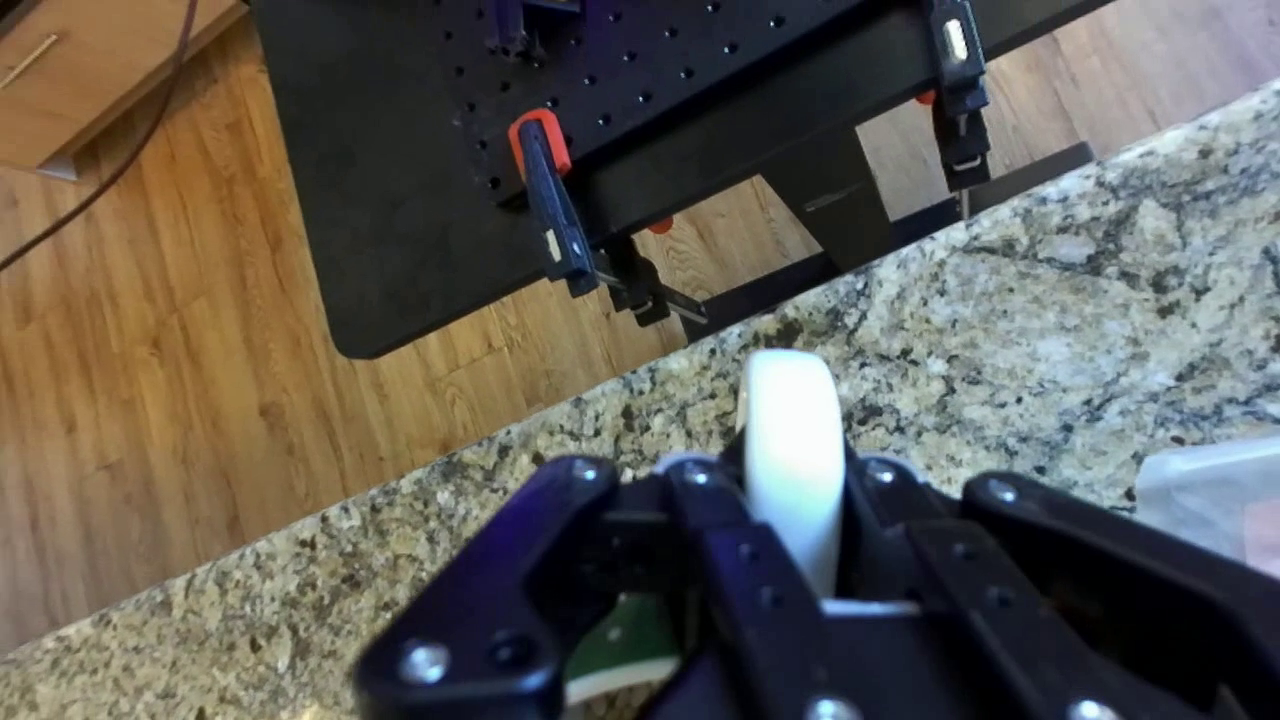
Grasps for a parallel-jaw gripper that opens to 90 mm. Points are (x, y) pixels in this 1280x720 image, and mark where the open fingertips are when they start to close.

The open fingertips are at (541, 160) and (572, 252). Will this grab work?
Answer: No

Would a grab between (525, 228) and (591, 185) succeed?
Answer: Yes

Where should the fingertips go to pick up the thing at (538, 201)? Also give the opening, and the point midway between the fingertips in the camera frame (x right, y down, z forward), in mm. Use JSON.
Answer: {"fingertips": [[529, 217], [584, 189]], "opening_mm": 36, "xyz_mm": [-49, -87, 404]}

